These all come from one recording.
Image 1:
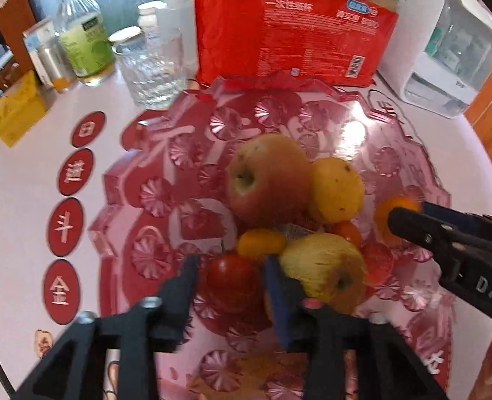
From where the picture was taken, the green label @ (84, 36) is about 19cm away.
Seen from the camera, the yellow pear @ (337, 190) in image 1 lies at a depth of 15cm.
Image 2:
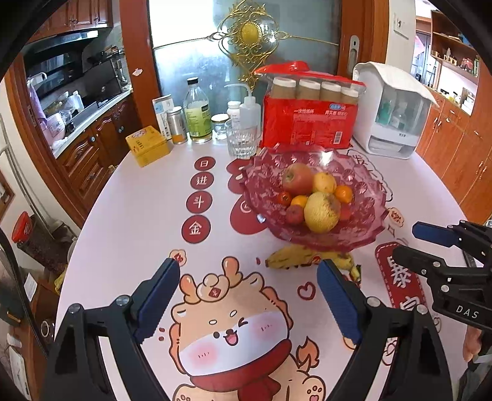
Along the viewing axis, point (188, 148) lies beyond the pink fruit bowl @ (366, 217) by 25cm.
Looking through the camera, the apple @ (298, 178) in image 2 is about 34cm away.
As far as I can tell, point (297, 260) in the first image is 12cm from the camera.
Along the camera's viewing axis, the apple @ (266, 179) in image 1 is 14cm out.
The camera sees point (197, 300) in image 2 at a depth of 25cm.
